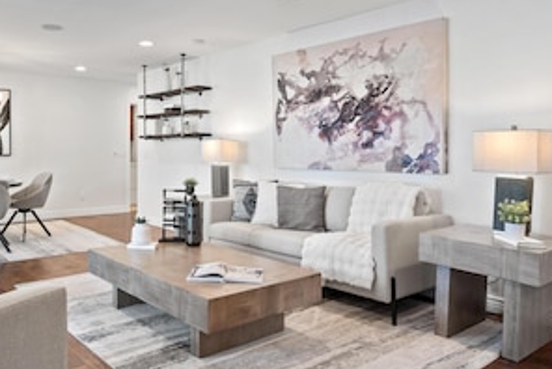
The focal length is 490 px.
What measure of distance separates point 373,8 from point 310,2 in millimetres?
587

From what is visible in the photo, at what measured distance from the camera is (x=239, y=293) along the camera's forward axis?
256 cm

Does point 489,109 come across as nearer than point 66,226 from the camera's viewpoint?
Yes

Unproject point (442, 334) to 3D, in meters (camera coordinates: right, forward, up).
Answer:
(0.97, 3.24, -0.89)

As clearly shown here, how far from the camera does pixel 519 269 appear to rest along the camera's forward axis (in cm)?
288

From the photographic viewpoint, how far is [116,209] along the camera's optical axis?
8.28 meters

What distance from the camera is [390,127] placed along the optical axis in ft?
14.0

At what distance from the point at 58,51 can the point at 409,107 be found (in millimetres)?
4037

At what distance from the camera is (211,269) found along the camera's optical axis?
2.83 meters

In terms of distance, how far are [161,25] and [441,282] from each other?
3.24 metres

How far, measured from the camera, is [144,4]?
3.89m

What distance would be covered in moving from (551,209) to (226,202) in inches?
106

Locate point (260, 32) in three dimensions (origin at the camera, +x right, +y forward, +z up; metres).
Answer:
(-0.20, 5.02, 1.58)

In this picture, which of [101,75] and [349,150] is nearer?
[349,150]

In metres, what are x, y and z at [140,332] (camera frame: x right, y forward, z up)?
(-0.85, 2.99, -0.90)

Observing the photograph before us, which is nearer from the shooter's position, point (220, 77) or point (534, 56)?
point (534, 56)

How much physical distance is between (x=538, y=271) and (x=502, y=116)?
129 cm

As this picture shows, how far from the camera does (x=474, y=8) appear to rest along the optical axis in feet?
12.4

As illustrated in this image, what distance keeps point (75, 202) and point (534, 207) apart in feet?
21.3

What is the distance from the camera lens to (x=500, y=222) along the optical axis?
10.6 ft

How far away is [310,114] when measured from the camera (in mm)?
4840

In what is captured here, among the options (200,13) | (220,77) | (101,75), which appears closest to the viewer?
(200,13)

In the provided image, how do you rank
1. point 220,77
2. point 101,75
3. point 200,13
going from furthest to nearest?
point 101,75, point 220,77, point 200,13
